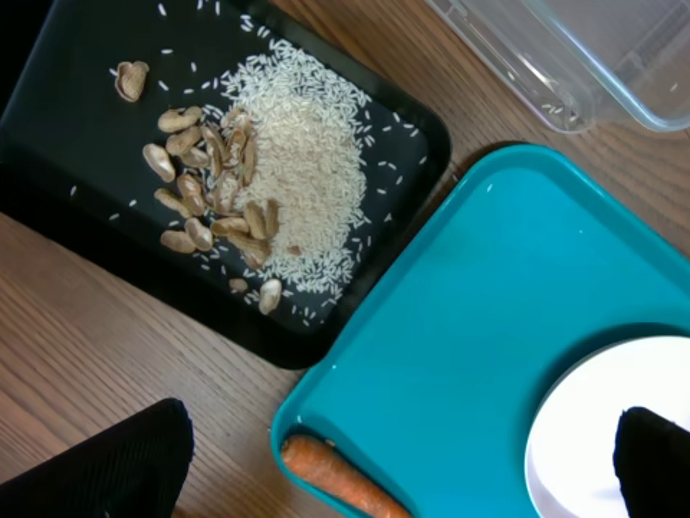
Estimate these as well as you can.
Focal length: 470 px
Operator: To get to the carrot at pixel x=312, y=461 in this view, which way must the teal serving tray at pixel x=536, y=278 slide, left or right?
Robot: left
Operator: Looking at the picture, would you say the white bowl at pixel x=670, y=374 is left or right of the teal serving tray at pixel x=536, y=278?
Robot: right
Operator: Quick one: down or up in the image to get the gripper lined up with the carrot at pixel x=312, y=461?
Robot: down
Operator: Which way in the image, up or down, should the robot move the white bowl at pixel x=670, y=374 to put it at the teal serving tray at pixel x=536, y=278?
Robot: up
